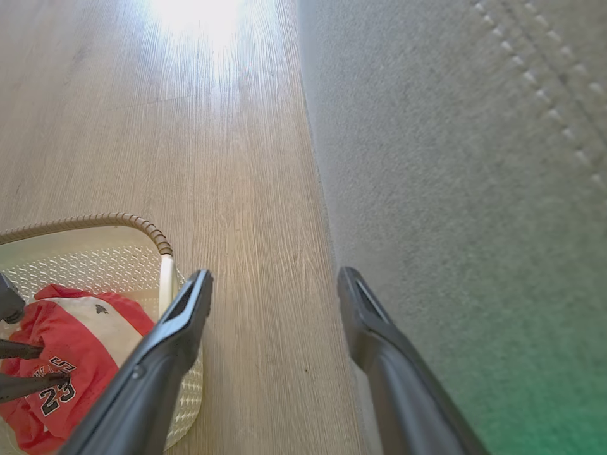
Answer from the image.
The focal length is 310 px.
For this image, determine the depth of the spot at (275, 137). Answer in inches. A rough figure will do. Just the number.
21

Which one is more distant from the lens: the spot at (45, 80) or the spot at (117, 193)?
spot at (45, 80)

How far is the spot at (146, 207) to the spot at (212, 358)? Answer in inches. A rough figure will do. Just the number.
10

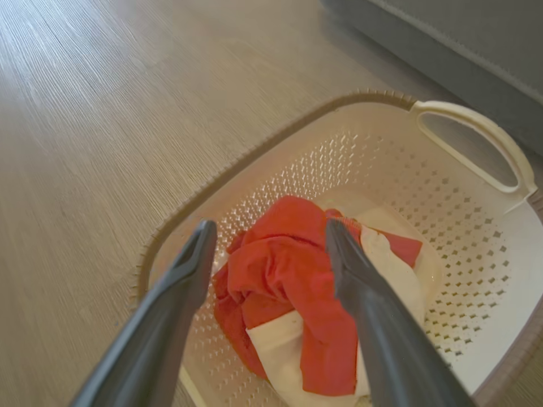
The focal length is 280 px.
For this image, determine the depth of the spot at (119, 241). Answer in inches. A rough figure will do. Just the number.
15

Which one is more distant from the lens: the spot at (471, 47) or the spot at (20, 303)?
spot at (20, 303)

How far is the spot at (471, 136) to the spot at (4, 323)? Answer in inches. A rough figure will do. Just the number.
28

